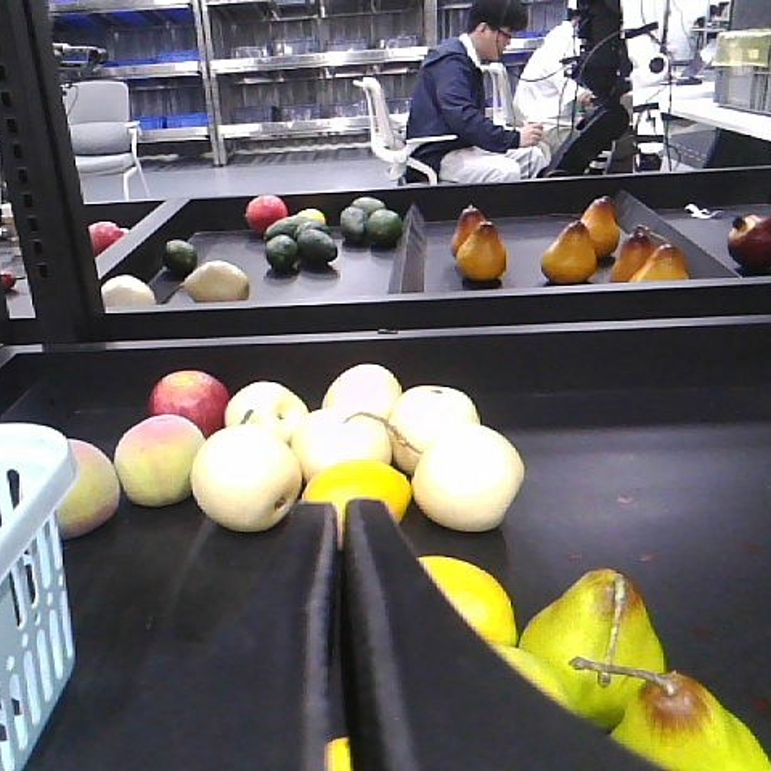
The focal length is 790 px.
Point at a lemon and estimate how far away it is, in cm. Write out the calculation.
Position in the image: (357, 484)
Opposite edges: (306, 499), (411, 485)
Size in pixels = sqrt((411 - 306)^2 + (499 - 485)^2) = 106 px
Real size: about 8.0 cm
Depth = focal length * real size / size in pixels = 790 * 8.0 / 106 = 59.6 cm
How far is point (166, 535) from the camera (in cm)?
63.0
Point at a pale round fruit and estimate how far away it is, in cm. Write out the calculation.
Position in the image: (244, 476)
Opposite edges: (207, 516), (282, 441)
Size in pixels = sqrt((282 - 207)^2 + (516 - 441)^2) = 106 px
Real size: about 8.0 cm
Depth = focal length * real size / size in pixels = 790 * 8.0 / 106 = 59.6 cm
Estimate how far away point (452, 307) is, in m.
0.91
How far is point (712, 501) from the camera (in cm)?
62.2
